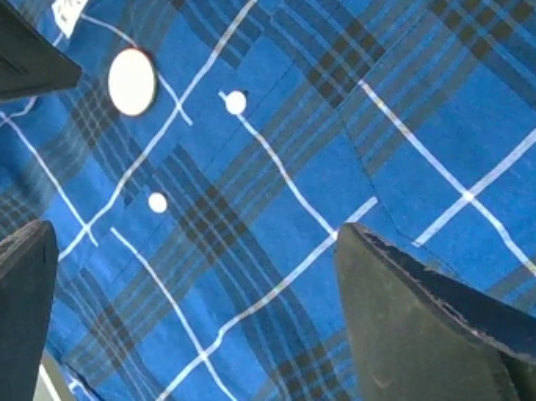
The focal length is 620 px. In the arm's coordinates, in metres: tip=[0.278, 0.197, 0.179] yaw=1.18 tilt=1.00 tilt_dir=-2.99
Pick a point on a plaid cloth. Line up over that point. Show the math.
Plaid cloth: pixel (483, 101)
Going straight down, the gripper lands at: (425, 178)
Gap right in the picture ≈ 0.025 m
Gap up in the picture ≈ 0.035 m
Picture right, in the arm's axes = (cos(yaw), sin(yaw)) = (cos(1.18), sin(1.18)) = (0.381, 0.925)
Picture up, in the arm's axes = (-sin(yaw), cos(yaw)) = (-0.925, 0.381)
Move = gap right * picture right + gap up * picture up = 0.025 * (0.381, 0.925) + 0.035 * (-0.925, 0.381) = (-0.023, 0.036) m
Target = tip + move = (0.278, 0.197) + (-0.023, 0.036) = (0.255, 0.233) m
Length of the move = sqrt((-0.023)^2 + 0.036^2) = 0.043 m
Already lined up (within 0.02 m)? 0.043 >= 0.02, so no
